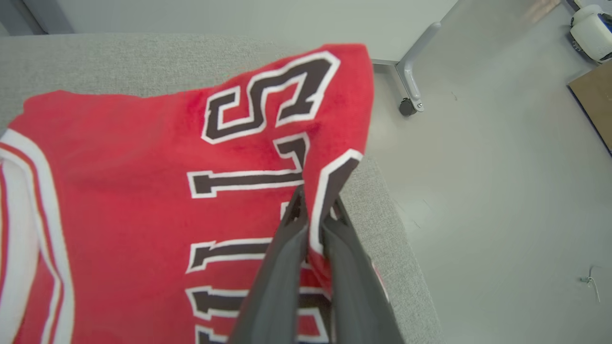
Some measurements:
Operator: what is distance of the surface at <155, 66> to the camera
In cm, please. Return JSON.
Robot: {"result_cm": 21.6}
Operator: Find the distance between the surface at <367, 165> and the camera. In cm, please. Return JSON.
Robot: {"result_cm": 24.1}
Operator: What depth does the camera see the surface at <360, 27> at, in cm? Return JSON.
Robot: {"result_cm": 68.4}
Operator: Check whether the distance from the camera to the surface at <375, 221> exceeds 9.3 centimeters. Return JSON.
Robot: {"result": true}
